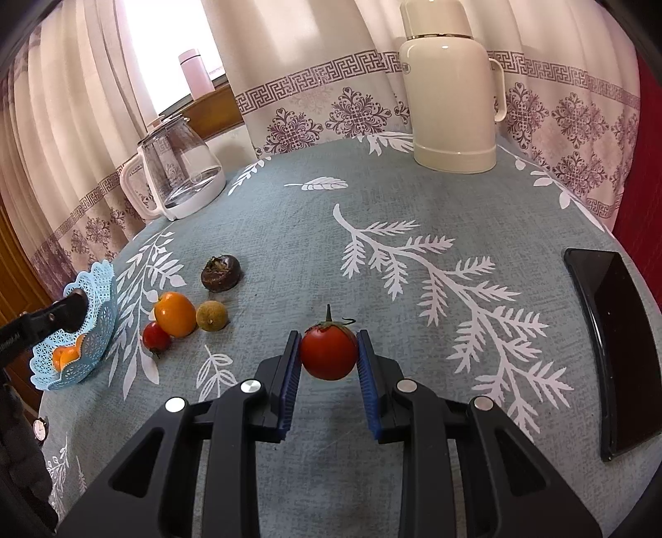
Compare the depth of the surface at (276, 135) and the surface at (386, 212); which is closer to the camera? the surface at (386, 212)
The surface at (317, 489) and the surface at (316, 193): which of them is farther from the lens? the surface at (316, 193)
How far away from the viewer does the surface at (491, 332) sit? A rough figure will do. 5 inches
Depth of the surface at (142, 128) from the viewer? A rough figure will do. 19 inches
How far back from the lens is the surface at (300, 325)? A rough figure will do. 7 inches
